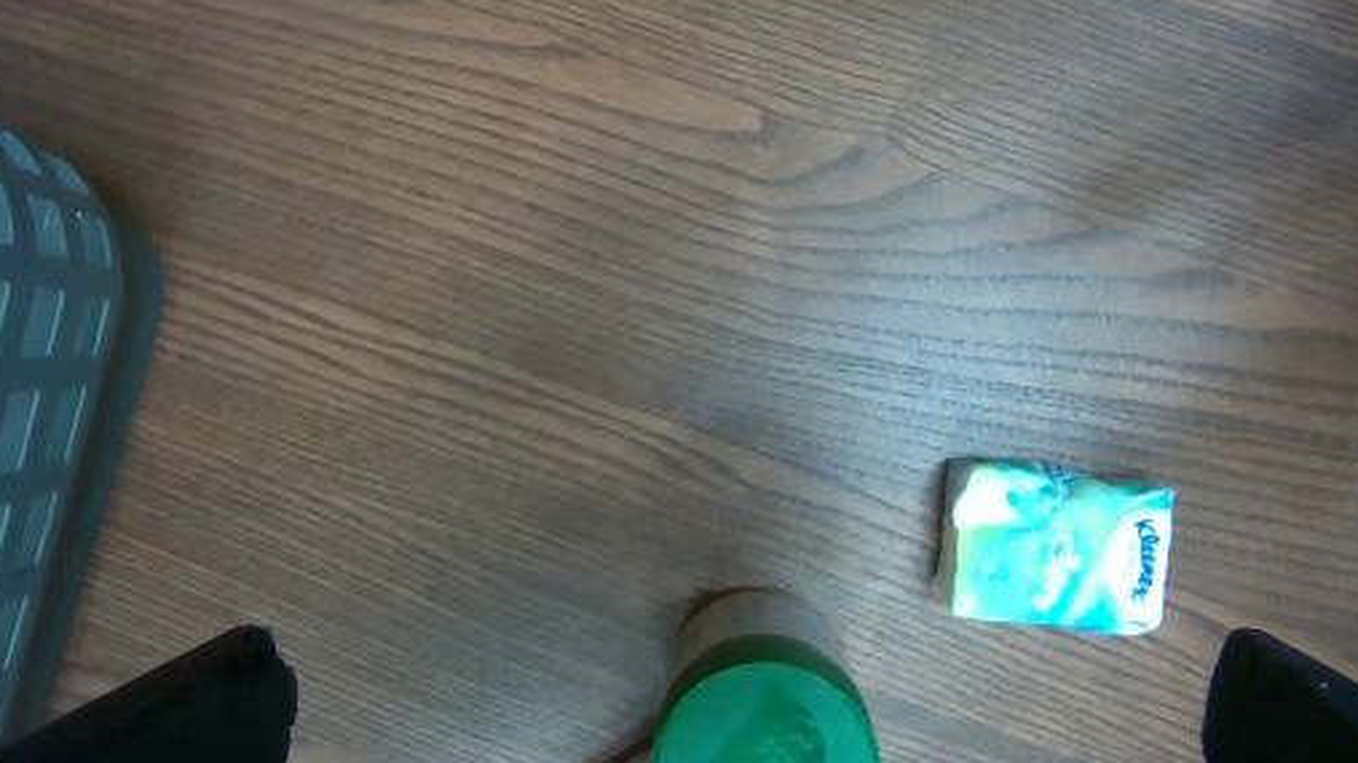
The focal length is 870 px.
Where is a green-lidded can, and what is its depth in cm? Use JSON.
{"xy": [767, 761], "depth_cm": 23.9}
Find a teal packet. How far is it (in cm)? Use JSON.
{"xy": [1059, 539], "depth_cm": 29.4}
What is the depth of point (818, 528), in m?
0.324
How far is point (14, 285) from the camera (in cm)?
24.2
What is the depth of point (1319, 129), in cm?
32.1
